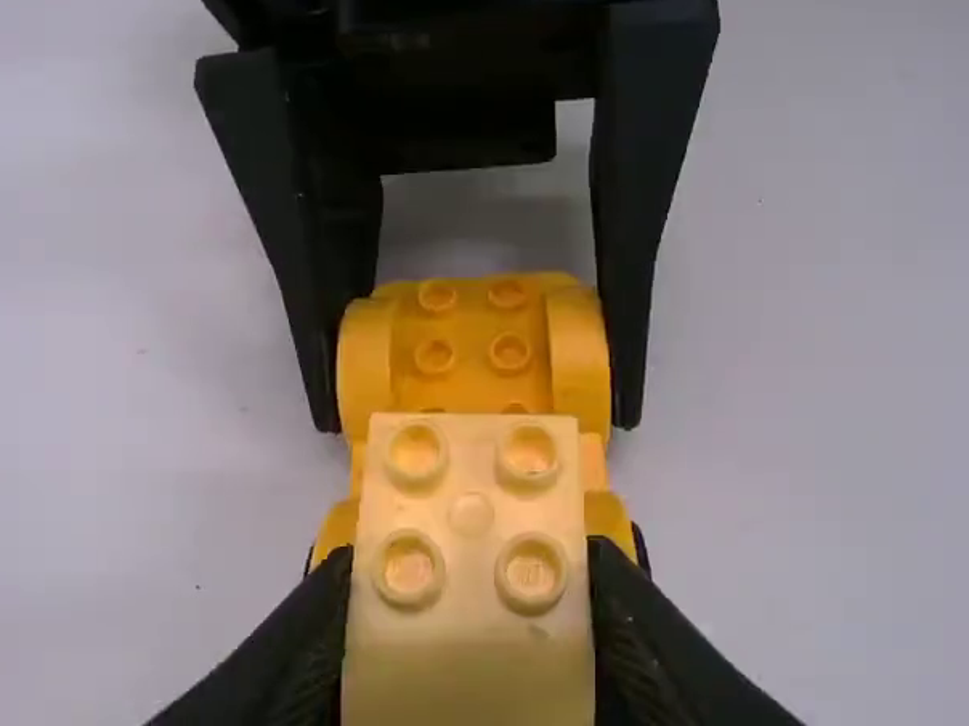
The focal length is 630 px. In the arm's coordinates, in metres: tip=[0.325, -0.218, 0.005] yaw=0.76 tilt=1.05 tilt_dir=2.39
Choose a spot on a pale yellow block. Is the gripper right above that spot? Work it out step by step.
Pale yellow block: at (467, 630)
Spot straight below the gripper: (472, 574)
Gap right in the image: about 0.000 m
Gap up in the image: about -0.009 m
Image right, in the arm's axes = (cos(yaw), sin(yaw)) = (cos(0.76), sin(0.76)) = (0.725, 0.689)
Image up, in the arm's axes = (-sin(yaw), cos(yaw)) = (-0.689, 0.725)
Move = gap right * image right + gap up * image up = 0.000 * (0.725, 0.689) + (-0.009) * (-0.689, 0.725) = (0.006, -0.007) m
New position = tip + move = (0.325, -0.218) + (0.006, -0.007) = (0.331, -0.225) m
Length of the move = sqrt(0.006^2 + (-0.007)^2) = 0.009 m
Lined up (within 0.02 m)? 0.009 < 0.02, so yes
